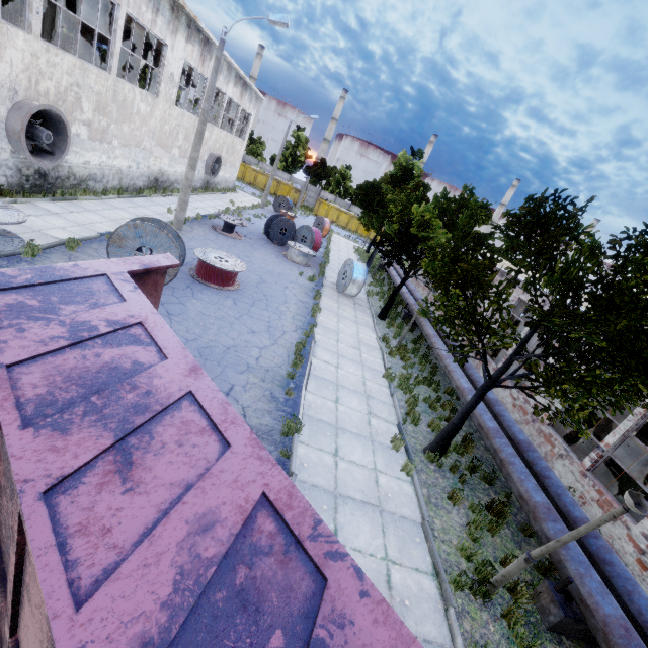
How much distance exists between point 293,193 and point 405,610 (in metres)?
52.2

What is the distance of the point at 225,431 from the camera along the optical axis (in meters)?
2.67

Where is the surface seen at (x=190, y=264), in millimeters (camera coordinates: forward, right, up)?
(13688, -5625, 2502)

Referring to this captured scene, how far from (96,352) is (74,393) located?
0.54 m

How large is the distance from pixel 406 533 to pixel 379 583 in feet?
4.31

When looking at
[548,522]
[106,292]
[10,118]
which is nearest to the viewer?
[106,292]

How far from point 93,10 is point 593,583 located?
4900cm

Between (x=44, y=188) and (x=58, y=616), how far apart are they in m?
17.7

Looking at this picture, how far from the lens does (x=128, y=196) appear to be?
18.2 metres

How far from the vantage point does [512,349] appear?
14422 millimetres

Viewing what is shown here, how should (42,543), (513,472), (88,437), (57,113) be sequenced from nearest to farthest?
(42,543) → (88,437) → (513,472) → (57,113)

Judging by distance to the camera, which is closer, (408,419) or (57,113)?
(408,419)

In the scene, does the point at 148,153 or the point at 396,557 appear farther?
the point at 148,153

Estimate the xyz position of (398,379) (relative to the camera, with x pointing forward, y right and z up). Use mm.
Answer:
(12344, 2835, -2102)

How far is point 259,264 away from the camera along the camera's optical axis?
17.6 meters

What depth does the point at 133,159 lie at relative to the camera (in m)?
18.4

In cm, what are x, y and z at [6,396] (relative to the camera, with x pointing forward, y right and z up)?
(217, -212, -48)

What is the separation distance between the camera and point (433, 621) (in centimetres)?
518

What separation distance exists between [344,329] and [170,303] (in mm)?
7215

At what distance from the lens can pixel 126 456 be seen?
7.17 ft

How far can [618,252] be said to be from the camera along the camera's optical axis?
6648 millimetres

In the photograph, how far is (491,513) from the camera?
783 centimetres

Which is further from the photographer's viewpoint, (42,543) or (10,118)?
(10,118)
